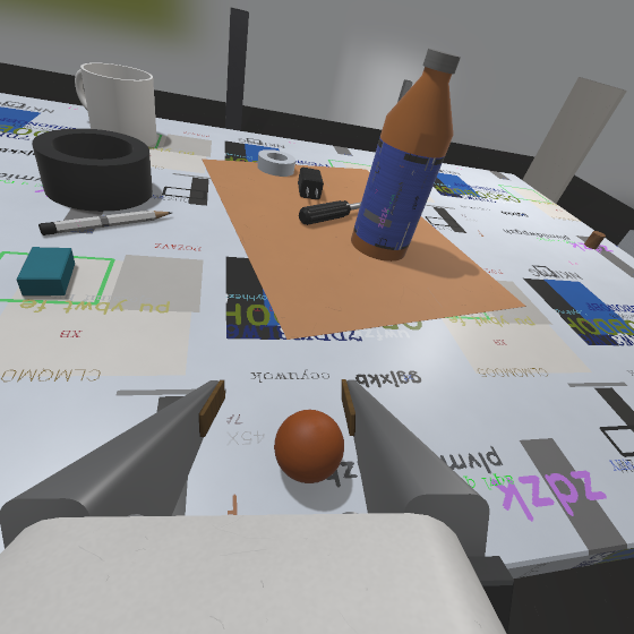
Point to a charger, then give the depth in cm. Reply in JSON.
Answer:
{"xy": [310, 183], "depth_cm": 51.7}

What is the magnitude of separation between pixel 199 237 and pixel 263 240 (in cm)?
6.7

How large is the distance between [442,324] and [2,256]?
388 millimetres

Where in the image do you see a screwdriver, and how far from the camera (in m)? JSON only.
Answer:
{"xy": [326, 212], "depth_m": 0.473}

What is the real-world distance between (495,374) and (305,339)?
0.17 m

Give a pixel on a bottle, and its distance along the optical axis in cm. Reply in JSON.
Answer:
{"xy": [407, 162], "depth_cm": 37.1}

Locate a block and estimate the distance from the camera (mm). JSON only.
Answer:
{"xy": [46, 272], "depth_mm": 289}

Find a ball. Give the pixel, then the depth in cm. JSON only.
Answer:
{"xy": [309, 446], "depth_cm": 19.9}

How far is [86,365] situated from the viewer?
0.831 feet

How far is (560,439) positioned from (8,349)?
0.39 meters

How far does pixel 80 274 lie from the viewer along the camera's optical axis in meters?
0.32

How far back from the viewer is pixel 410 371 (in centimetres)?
31.0

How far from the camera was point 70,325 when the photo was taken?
27.6 centimetres

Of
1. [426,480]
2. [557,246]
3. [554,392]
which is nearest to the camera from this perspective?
[426,480]

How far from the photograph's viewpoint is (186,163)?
0.54m

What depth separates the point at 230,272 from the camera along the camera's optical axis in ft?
1.20

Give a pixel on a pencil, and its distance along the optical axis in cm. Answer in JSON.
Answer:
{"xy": [100, 222], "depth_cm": 37.1}

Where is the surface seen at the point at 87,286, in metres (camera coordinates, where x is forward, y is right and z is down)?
(0.310, -0.185, -0.024)

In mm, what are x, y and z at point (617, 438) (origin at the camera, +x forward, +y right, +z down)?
(299, 235, 95)

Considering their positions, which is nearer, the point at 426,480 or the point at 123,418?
the point at 426,480

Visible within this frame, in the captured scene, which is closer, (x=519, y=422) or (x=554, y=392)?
(x=519, y=422)

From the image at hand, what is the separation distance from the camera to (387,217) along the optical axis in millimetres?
408

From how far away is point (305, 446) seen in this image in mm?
199
